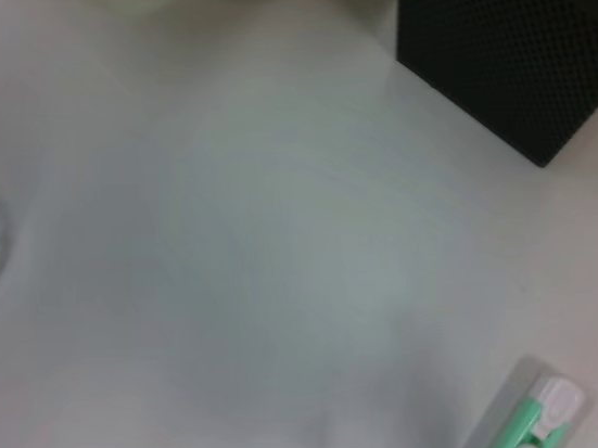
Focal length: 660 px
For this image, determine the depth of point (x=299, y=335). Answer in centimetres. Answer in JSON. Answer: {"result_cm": 24.1}
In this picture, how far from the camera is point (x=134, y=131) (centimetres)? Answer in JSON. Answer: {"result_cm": 26.6}
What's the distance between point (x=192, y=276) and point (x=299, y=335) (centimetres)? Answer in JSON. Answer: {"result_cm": 4.7}
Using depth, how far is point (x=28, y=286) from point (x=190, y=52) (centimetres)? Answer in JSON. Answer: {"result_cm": 11.3}
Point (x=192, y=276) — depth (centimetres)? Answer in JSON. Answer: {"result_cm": 25.1}
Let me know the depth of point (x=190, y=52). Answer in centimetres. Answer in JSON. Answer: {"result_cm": 26.9}
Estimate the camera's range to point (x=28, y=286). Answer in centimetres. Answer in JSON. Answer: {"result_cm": 25.9}
